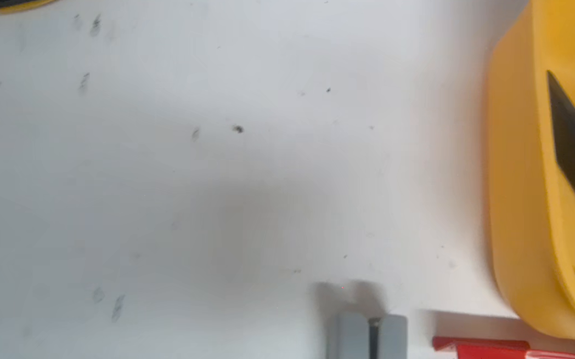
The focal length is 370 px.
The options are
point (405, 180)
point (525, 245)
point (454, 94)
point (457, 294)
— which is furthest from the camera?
point (454, 94)

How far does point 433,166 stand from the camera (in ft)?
0.808

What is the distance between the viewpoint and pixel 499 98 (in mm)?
241

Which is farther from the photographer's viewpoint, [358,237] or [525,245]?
[358,237]

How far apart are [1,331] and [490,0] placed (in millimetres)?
400

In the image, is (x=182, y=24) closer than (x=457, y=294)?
No

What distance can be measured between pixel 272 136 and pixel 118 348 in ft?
0.431

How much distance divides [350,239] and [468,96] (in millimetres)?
152

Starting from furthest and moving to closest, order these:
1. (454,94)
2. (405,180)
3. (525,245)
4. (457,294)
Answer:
1. (454,94)
2. (405,180)
3. (457,294)
4. (525,245)

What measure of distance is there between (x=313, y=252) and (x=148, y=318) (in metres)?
0.088

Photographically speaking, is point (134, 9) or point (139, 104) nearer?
point (139, 104)

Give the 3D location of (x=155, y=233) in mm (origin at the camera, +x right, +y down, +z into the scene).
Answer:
(-66, 27, 204)

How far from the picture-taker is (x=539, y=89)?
7.47 inches

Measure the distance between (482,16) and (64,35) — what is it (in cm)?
30.9

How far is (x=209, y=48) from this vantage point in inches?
9.80

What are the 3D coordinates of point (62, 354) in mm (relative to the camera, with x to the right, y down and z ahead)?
(-99, 74, 179)

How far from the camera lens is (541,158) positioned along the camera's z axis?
175 mm

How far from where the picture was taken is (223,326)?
0.631 ft

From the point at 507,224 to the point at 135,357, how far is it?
21.0 cm

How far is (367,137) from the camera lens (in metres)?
0.246

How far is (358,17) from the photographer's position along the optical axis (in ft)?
0.923

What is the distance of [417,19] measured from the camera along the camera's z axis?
292mm

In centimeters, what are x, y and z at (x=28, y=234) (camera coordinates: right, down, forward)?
(-12.0, 2.5, 19.5)
